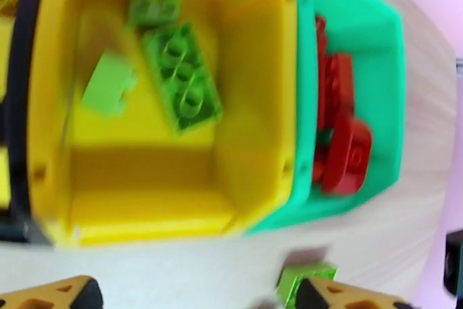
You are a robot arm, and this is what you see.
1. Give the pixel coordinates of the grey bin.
I don't see a grey bin.
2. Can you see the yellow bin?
yep
